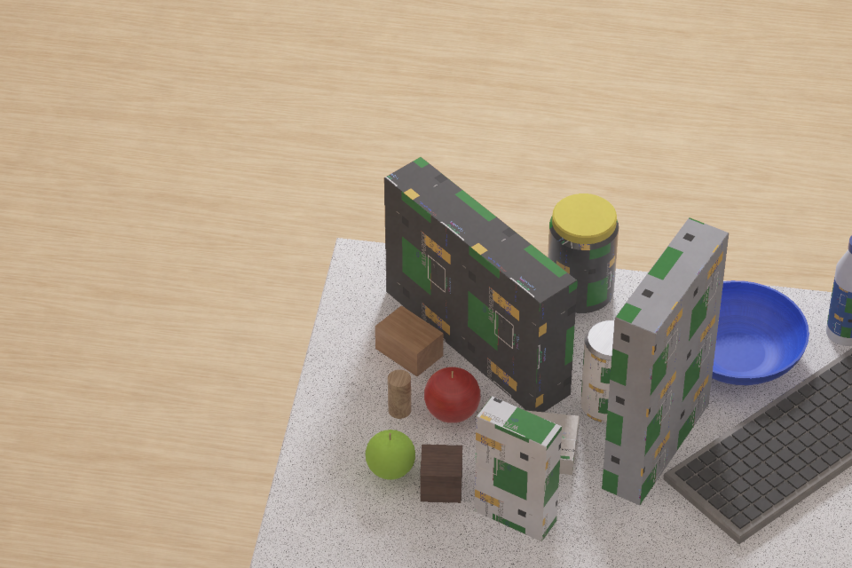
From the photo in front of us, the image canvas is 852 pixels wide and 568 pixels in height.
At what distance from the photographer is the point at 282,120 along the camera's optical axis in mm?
4487

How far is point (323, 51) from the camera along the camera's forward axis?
4.625 metres

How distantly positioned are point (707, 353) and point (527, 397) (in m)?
0.232

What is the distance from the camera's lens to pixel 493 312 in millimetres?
2983

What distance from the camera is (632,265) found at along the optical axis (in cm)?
422.0

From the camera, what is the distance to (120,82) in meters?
4.563

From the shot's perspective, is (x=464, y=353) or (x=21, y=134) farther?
(x=21, y=134)

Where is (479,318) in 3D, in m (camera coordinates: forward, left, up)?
(3.016, -0.066, -0.042)

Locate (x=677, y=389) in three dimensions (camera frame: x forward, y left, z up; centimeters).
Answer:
(288.4, -29.6, -12.4)

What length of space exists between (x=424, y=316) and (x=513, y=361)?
17.6 cm

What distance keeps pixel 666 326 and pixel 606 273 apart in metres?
0.373

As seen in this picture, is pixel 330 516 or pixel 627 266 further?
pixel 627 266

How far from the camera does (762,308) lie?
123.20 inches

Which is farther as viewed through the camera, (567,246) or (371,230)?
(371,230)

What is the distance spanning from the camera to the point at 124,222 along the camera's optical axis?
429.9 cm

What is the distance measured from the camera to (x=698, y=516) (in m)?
2.918

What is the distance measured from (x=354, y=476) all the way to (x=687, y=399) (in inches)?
16.19

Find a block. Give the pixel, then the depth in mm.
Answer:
(441, 473), 2901 mm
